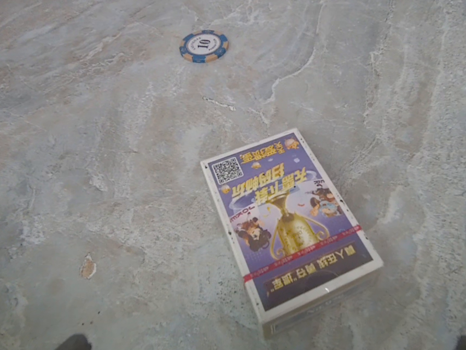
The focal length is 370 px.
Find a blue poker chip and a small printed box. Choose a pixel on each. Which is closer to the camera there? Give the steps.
Blue poker chip: pixel (205, 45), depth ≈ 30.8 cm
Small printed box: pixel (303, 252), depth ≈ 16.7 cm
Depths: 16.7 < 30.8
Closer to the camera: small printed box
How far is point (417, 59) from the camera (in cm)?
28.8
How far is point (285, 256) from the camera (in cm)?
16.6
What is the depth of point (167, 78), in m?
0.287
